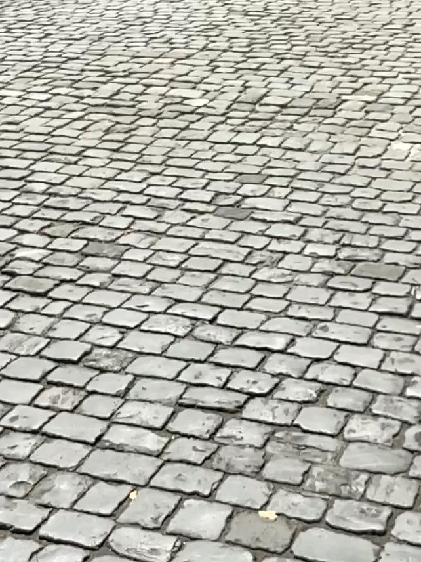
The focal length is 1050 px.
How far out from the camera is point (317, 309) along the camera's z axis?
3.40 metres

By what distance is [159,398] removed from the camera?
2954 mm

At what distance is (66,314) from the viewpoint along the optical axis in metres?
3.48

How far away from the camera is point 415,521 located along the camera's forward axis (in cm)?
239

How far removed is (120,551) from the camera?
235 centimetres

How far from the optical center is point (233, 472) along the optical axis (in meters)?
2.61

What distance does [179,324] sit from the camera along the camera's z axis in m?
3.36

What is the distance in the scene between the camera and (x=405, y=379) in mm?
2973

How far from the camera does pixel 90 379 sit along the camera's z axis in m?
3.08
